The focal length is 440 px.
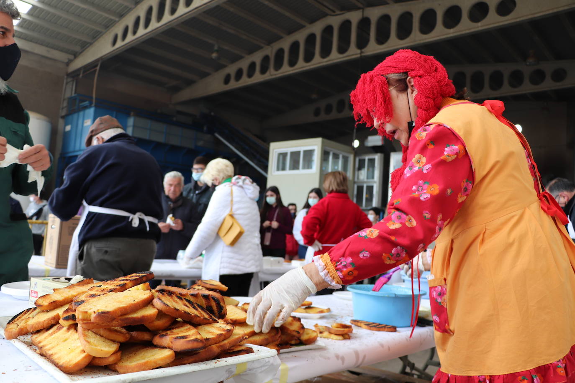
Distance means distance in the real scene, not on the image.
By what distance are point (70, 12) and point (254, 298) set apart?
11915 millimetres

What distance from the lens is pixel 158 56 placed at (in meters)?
13.4

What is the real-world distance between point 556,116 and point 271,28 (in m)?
9.12

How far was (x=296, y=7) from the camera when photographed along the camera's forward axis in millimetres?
10867

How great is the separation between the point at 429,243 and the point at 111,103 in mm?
13455

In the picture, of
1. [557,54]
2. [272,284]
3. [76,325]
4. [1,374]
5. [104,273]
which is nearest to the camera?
[1,374]

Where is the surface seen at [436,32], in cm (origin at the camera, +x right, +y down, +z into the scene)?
(299, -319, 890)

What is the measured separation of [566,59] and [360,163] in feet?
20.8

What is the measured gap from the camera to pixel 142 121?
12875 mm

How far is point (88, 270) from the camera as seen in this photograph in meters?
2.62

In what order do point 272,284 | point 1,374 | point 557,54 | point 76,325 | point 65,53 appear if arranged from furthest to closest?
point 65,53
point 557,54
point 272,284
point 76,325
point 1,374

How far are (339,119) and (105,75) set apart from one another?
27.3 ft

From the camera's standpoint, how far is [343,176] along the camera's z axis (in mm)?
4926

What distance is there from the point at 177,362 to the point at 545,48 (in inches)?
466

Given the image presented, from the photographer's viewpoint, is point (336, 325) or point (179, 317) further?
point (336, 325)

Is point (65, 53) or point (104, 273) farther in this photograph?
point (65, 53)

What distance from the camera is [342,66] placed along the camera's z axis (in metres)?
13.6

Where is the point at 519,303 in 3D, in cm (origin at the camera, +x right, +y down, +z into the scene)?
(58, 28, 110)

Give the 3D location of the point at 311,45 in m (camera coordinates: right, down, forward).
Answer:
(0.69, -4.12, 12.53)

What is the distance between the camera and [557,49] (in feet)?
34.5

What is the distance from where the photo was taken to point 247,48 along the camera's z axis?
42.9ft

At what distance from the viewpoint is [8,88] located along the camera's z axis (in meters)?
2.06

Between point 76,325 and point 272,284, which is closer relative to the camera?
point 76,325
